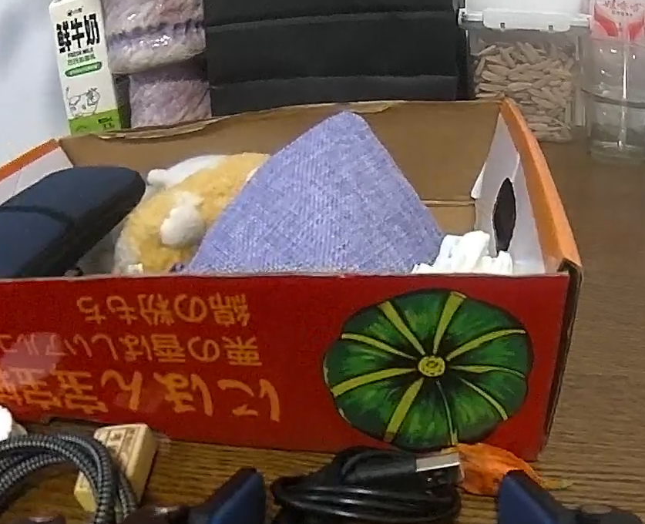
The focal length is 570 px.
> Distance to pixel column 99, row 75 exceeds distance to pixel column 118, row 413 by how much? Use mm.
About 449 mm.
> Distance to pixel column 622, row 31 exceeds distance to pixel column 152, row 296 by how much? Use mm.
About 305 mm.
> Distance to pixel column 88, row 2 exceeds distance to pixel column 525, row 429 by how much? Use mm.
About 443 mm.
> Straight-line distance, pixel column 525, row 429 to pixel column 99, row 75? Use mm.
About 653 mm.
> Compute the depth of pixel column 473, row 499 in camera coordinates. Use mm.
About 162 mm.
